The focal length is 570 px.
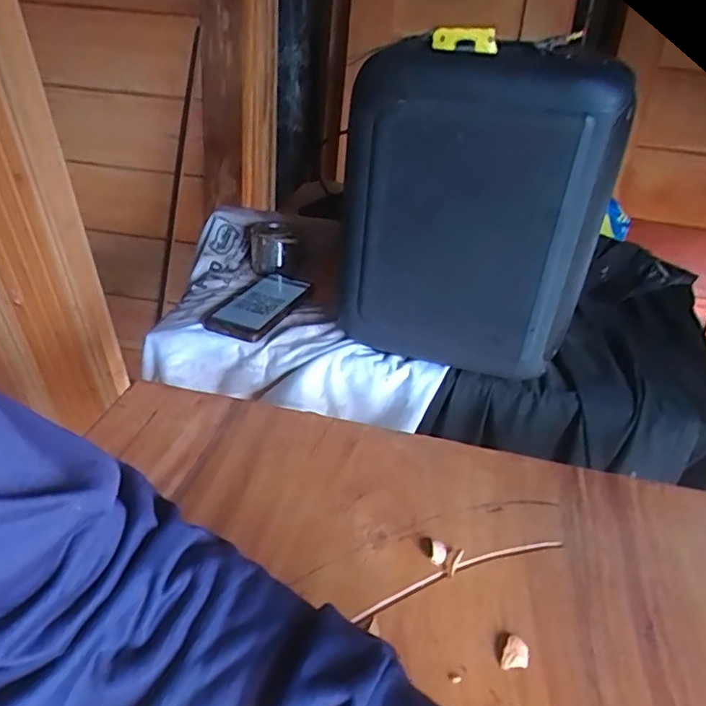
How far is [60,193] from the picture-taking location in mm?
804

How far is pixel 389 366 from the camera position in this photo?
66.3cm

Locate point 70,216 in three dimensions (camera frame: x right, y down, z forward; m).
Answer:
(-0.413, -0.200, 0.829)

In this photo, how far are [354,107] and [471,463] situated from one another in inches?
13.54

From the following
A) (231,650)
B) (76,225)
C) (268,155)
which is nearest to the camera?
(231,650)

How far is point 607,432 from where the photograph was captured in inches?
25.22

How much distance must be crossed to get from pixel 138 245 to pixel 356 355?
136.8cm

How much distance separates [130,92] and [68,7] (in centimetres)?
31.7

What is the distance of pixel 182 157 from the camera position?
1.64 m

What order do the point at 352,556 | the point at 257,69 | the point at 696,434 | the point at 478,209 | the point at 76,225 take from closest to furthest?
the point at 352,556, the point at 478,209, the point at 696,434, the point at 76,225, the point at 257,69

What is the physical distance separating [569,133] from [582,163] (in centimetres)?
3.3

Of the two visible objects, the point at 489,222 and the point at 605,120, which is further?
the point at 489,222

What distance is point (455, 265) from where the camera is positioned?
570mm

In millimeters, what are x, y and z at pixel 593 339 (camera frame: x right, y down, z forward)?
(303, -17, 720)

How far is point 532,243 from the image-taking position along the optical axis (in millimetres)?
538

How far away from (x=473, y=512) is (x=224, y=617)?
0.838 feet

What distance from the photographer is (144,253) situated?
71.36 inches

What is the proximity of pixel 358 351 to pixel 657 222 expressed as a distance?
4.563 feet

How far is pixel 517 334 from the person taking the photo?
598 mm

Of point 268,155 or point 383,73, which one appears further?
point 268,155

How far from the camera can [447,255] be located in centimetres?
56.4

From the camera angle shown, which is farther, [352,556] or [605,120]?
[605,120]

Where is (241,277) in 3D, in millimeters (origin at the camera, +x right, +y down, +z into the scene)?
(-163, -110, 830)
